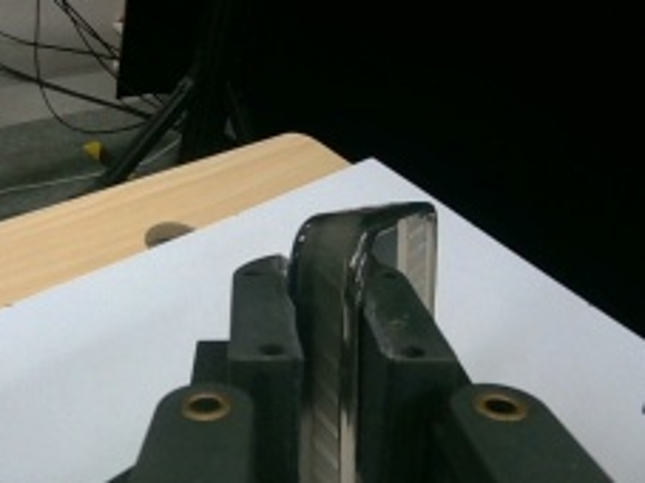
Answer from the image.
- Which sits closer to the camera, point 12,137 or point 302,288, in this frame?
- Point 302,288 is the nearer one.
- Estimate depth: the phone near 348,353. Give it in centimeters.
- Roughly 9.2cm from the viewpoint.
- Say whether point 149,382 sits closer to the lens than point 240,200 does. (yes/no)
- yes
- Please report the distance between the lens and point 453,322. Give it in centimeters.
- It's roughly 48.2cm from the lens.
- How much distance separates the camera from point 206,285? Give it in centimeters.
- 43.5cm, roughly.
